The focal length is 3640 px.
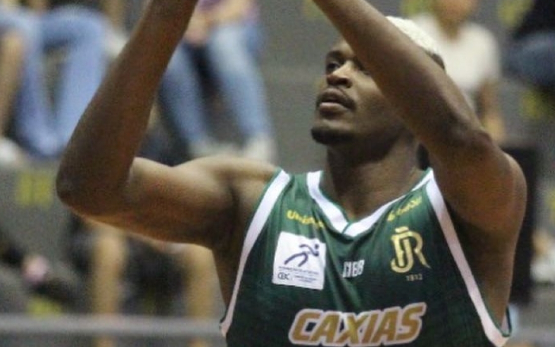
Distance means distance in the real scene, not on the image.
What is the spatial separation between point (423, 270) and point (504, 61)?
13622 mm

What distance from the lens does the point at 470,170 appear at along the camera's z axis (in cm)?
685

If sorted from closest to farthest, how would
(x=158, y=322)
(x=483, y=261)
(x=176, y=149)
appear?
(x=483, y=261), (x=158, y=322), (x=176, y=149)

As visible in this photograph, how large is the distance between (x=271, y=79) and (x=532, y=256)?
24.3ft

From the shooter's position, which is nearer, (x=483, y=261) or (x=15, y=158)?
(x=483, y=261)

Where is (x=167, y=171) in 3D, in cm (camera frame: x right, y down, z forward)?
(-22, 0, 726)

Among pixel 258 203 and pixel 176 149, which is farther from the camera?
pixel 176 149

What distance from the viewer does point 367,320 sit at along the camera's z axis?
7240 mm

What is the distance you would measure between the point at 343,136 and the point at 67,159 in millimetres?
774

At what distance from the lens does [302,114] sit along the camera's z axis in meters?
19.8

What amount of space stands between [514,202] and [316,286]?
19.9 inches

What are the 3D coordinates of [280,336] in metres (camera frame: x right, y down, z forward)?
(0.01, 0.33, 7.31)

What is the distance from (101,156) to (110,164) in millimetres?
23

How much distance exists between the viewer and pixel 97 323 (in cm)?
1541

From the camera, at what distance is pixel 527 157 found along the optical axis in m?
12.5

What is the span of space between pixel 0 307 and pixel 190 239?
10.2m

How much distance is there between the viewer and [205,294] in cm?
1703

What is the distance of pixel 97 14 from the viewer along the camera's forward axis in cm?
1954

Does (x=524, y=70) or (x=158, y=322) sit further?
(x=524, y=70)

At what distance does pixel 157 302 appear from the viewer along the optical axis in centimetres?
1761

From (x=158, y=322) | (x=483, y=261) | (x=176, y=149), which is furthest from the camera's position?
(x=176, y=149)

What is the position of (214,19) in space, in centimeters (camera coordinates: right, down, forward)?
(-33, -80, 1889)

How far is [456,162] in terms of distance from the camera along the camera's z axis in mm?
6811
